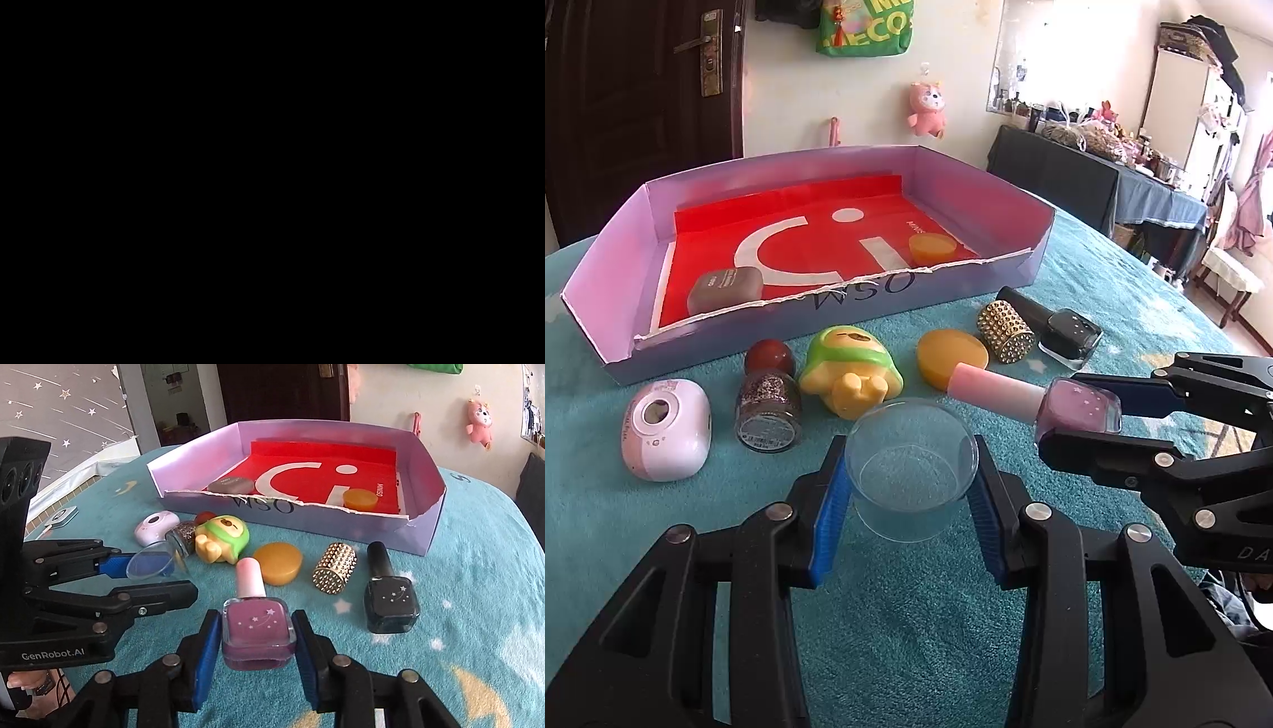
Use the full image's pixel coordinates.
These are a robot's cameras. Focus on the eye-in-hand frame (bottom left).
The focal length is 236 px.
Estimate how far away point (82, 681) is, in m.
0.121
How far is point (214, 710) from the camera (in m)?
0.109
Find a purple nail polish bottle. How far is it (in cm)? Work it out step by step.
Position in the image: (259, 627)
Edges: (222, 614), (289, 613)
Apparent size = √((289 - 222)² + (614 - 613)²) = 67 px
Physical size ≈ 3.2 cm
Depth = focal length × physical size / apparent size = 236 × 3.2 / 67 = 11.3 cm
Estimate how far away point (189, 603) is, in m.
0.139
